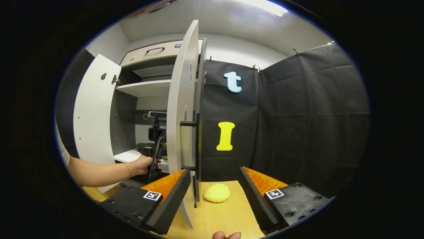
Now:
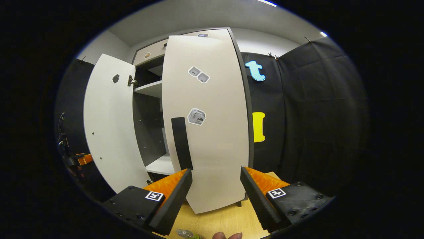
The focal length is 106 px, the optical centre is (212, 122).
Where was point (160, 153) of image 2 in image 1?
[129, 146]
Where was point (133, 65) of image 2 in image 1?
[120, 66]
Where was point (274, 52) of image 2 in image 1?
[258, 64]
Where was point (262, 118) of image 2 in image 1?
[232, 128]
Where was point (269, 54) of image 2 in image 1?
[253, 66]
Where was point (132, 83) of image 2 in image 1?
[115, 82]
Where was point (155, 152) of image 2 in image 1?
[125, 145]
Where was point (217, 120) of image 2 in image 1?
hidden
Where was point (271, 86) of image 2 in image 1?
[246, 98]
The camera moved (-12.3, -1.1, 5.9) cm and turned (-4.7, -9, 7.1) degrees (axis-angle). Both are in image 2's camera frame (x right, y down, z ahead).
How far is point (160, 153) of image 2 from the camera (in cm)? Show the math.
In image 1: (129, 146)
Lens distortion: too large to triangulate
Depth ≈ 58.0 cm
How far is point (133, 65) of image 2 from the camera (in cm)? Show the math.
In image 1: (120, 66)
Lens distortion: too large to triangulate
Depth ≈ 33.9 cm
